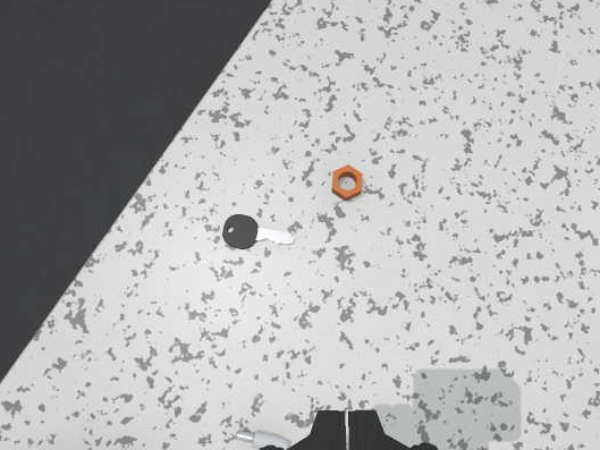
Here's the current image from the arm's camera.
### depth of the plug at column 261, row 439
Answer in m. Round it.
0.26

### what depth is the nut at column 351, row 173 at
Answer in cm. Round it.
30

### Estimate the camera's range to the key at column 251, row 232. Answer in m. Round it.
0.30

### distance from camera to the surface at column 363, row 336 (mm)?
281

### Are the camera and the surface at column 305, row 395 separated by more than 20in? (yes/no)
no

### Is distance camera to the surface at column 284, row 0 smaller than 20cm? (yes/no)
no

